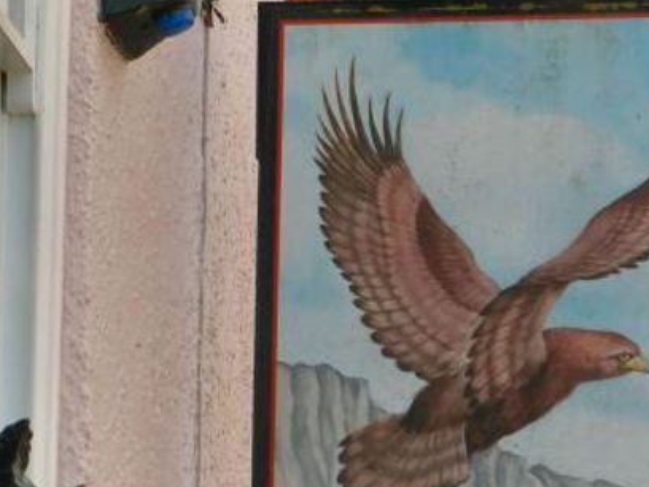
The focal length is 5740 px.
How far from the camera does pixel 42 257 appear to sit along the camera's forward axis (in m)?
12.7

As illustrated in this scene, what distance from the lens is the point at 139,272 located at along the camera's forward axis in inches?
552

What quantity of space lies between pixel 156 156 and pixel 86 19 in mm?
941

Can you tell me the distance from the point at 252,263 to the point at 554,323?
2.56 m

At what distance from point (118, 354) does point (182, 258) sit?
1.16m

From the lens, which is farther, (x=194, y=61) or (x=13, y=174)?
(x=194, y=61)

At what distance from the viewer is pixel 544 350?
1358cm

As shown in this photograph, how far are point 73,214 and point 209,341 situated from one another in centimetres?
208

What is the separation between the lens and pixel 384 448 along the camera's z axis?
13.6 metres

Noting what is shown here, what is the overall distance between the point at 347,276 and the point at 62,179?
1003 mm

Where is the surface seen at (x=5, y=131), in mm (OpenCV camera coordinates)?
(-714, -251, 12872)

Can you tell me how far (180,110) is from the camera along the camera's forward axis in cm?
1491

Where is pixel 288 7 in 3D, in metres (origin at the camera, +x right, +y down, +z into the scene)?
(-0.09, -0.58, 14.03)

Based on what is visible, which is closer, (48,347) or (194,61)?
(48,347)

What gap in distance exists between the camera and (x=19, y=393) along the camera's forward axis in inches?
495

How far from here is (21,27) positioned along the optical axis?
13.0 meters

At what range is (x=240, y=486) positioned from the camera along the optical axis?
15641mm

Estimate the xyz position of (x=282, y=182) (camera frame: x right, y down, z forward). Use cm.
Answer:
(-10, -15, 1392)

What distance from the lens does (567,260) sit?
543 inches

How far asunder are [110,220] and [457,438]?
3.19 feet
